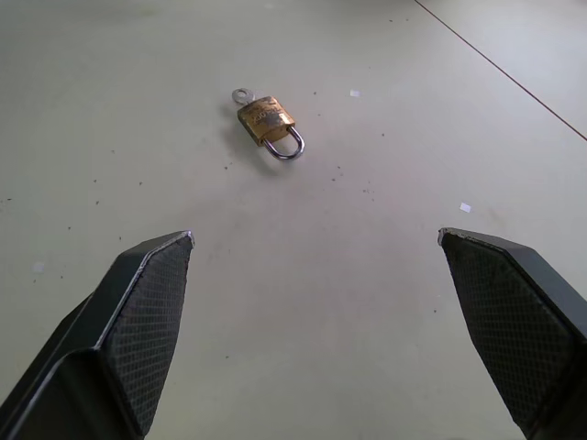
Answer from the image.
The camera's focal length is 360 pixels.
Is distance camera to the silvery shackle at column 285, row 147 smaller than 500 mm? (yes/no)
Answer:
Yes
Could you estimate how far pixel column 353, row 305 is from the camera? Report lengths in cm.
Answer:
15.2
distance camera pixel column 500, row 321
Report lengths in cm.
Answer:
7.4
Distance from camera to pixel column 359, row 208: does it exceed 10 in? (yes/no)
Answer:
No
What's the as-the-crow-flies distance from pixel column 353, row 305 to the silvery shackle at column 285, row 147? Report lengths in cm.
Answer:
9.4
